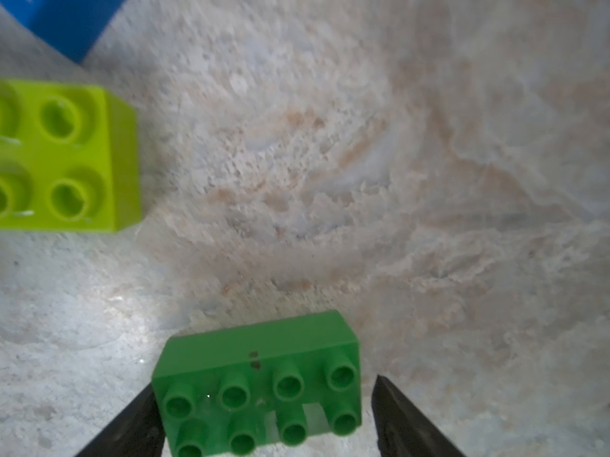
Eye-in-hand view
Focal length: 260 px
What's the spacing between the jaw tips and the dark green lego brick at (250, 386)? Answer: 2.1 cm
